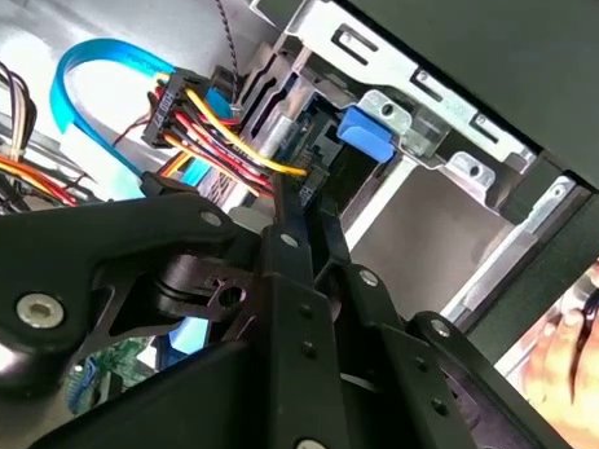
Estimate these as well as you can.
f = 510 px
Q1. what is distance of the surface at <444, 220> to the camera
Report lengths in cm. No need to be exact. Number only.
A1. 23

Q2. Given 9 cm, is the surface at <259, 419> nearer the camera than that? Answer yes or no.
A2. yes

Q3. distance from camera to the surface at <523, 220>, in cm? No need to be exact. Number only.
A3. 16

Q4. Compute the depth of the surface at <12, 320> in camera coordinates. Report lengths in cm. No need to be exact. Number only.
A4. 6

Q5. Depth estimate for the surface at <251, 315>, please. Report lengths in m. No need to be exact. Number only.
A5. 0.10

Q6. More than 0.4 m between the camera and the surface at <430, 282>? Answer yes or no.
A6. no

